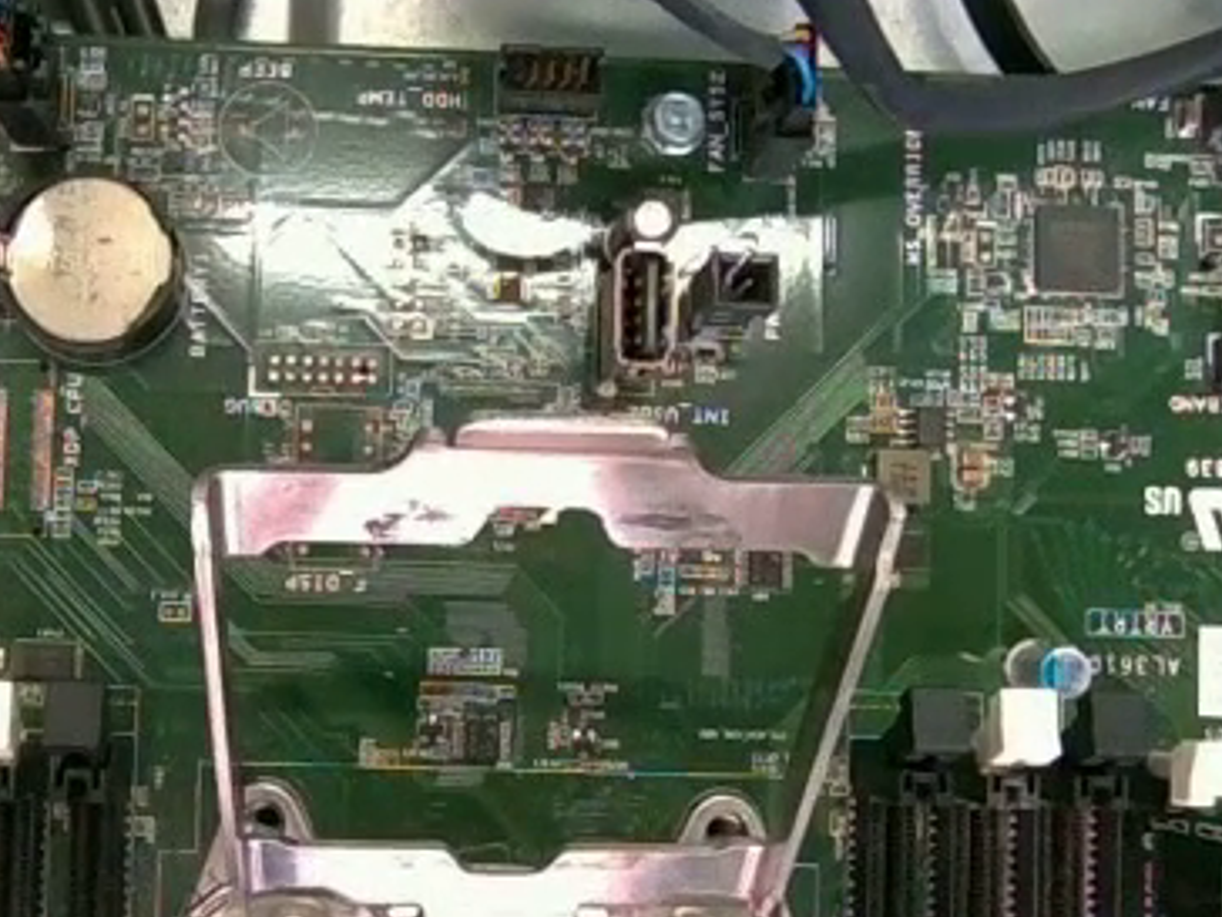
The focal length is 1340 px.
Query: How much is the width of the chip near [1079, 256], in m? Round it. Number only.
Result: 0.01
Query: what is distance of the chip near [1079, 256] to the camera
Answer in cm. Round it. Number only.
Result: 17
